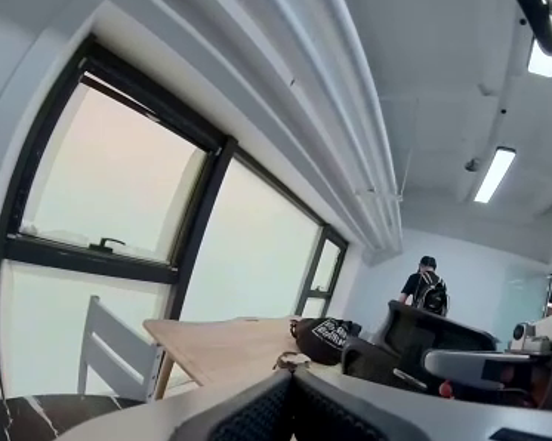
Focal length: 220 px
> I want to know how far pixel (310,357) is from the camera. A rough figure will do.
0.91 m
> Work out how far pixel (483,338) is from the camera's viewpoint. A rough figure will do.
0.30 m
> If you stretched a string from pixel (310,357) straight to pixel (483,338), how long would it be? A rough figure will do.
0.78 m
